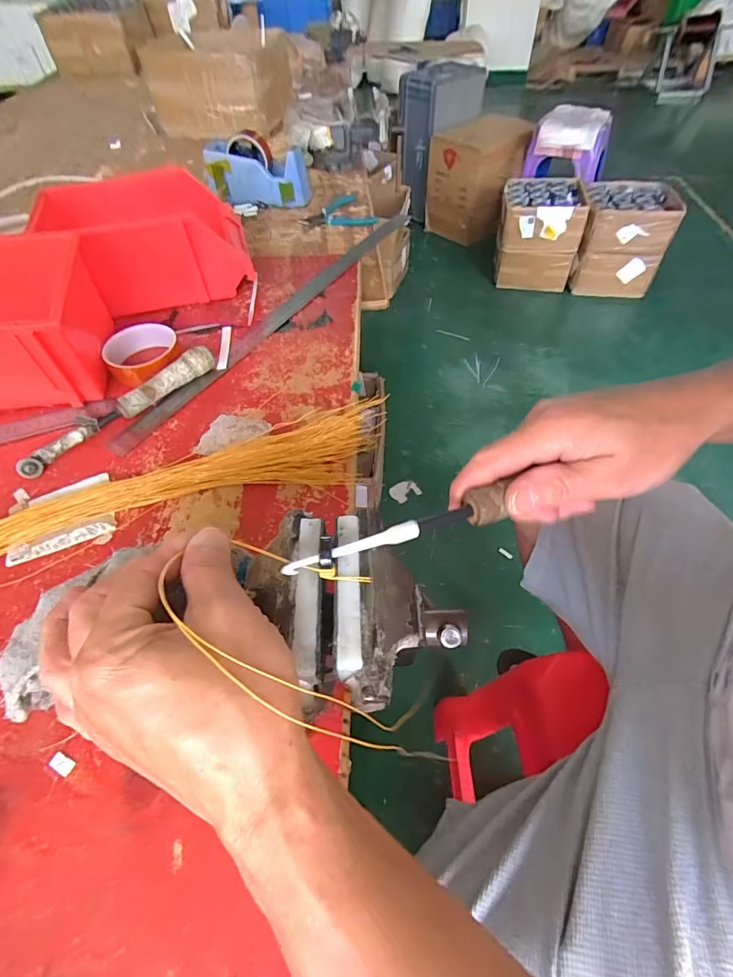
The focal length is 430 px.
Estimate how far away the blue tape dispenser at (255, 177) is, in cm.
88.8
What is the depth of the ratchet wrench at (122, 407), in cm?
46.1
